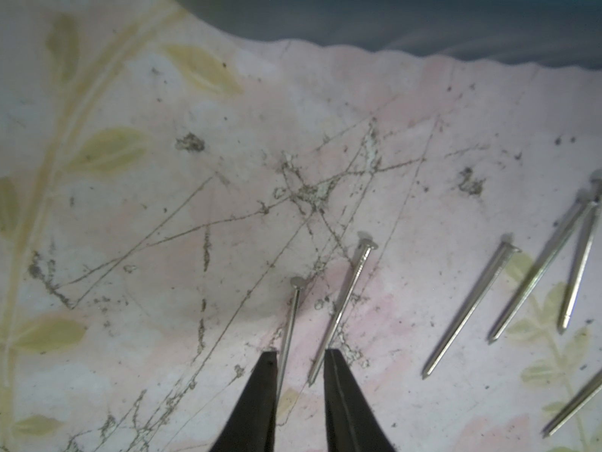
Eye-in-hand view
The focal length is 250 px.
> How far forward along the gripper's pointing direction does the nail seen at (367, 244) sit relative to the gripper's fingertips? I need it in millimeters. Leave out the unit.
28
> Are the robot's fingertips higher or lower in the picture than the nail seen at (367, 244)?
lower
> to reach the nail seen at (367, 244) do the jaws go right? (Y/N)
Y
